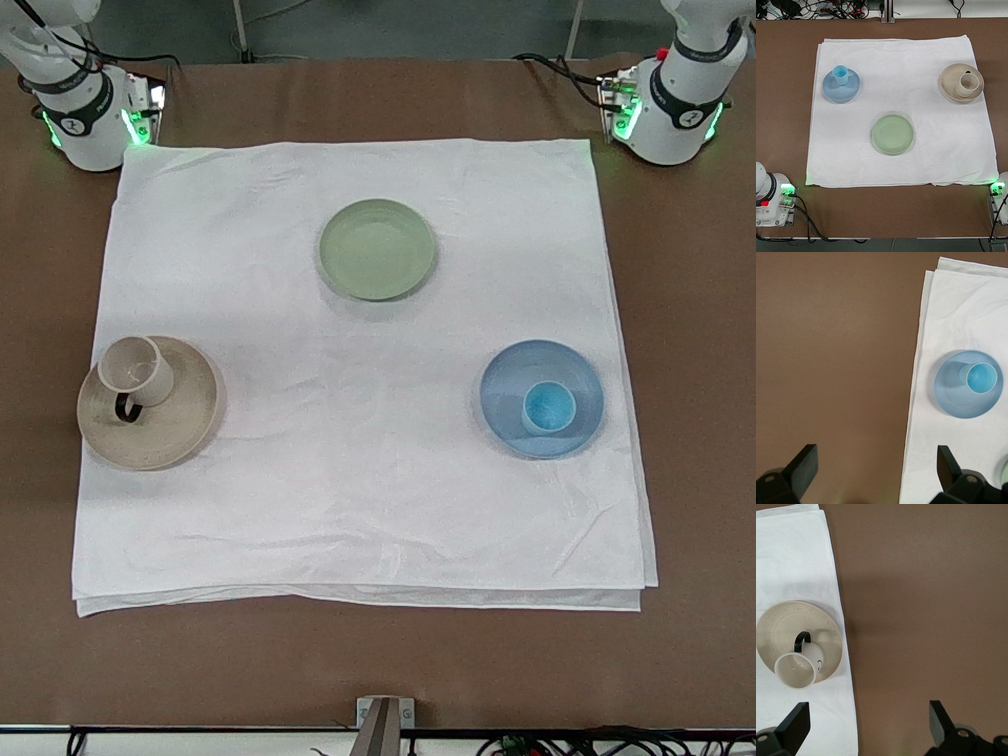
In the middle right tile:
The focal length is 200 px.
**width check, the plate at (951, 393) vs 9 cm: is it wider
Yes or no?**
Yes

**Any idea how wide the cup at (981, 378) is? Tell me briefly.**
About 9.1 cm, judging by the image.

